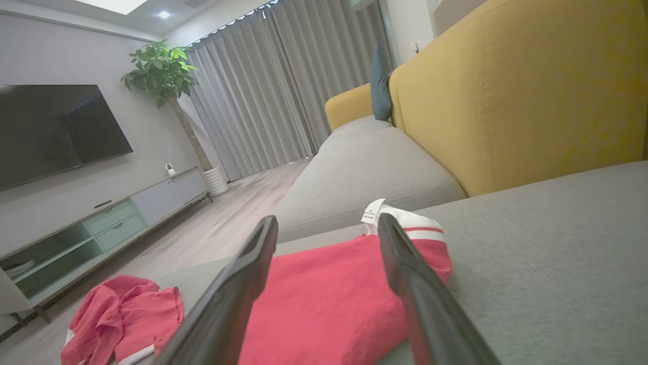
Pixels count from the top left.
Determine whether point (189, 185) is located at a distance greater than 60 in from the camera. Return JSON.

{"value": true}

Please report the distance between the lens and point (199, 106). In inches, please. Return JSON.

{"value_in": 151.8}

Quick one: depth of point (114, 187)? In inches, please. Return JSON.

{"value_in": 95.7}

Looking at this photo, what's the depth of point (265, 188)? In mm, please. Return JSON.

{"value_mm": 2842}

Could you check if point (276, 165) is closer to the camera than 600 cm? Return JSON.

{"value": true}

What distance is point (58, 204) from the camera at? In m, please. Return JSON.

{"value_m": 1.956}

